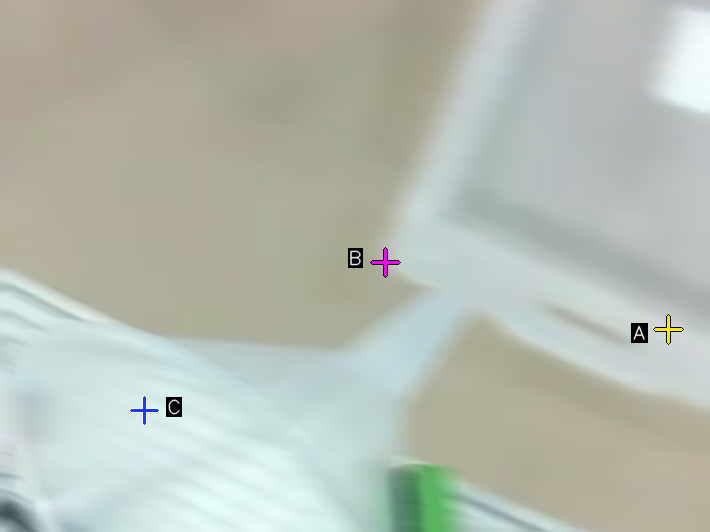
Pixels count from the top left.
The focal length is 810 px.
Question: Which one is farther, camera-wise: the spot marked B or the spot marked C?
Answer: spot marked B

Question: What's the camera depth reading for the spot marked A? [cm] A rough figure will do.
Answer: 43

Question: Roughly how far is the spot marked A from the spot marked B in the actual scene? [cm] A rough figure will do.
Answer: 17

